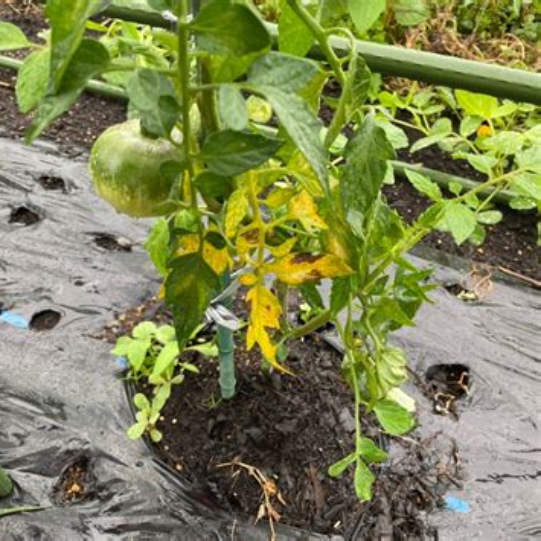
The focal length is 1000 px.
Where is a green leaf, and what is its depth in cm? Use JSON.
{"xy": [364, 166], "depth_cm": 62.4}
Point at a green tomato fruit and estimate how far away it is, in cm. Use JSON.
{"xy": [133, 169], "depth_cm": 69.9}
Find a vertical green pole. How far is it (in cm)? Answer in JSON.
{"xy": [226, 351], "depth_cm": 91.1}
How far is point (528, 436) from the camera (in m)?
0.999
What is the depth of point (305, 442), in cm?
95.6
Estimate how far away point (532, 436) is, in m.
0.999
